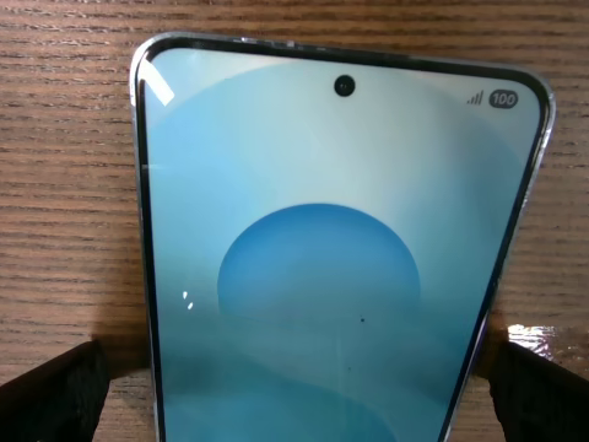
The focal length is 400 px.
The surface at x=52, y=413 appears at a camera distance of 8 cm.
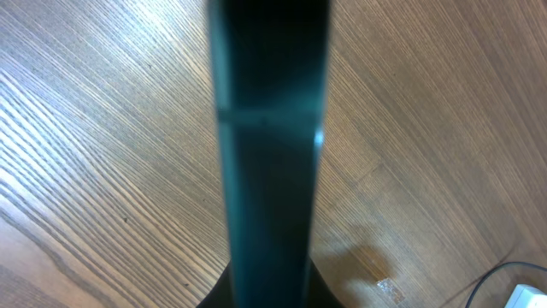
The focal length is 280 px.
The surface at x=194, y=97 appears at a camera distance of 28 cm.
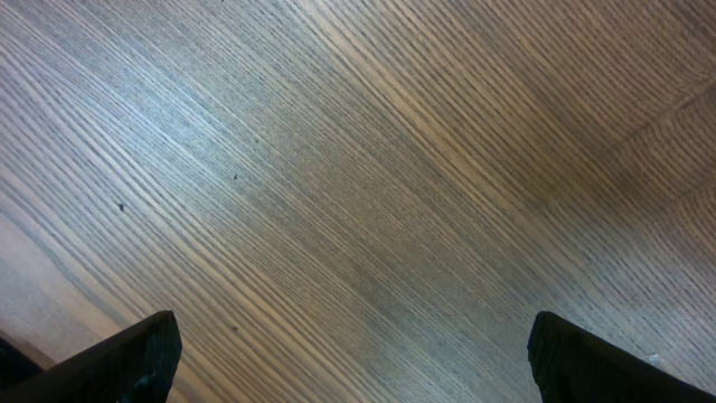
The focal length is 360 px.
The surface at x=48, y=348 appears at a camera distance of 29 cm.
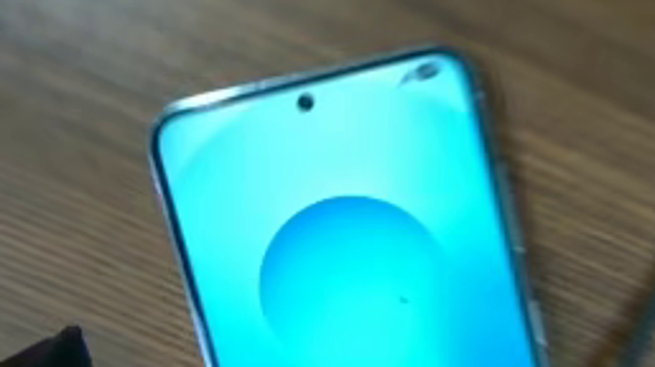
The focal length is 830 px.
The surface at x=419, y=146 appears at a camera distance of 17 cm.
